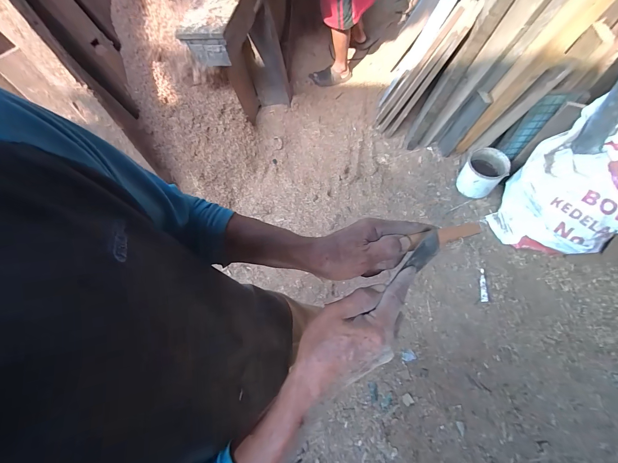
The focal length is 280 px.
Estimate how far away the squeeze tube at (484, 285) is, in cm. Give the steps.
Opposite edges: (482, 268), (484, 302)
Actual span ≈ 15.9 cm
Span in pixels = sqrt((484 - 482)^2 + (302 - 268)^2) = 34 px
Distance from the camera = focal length * actual span / span in pixels = 280 * 15.9 / 34 = 130.9 cm
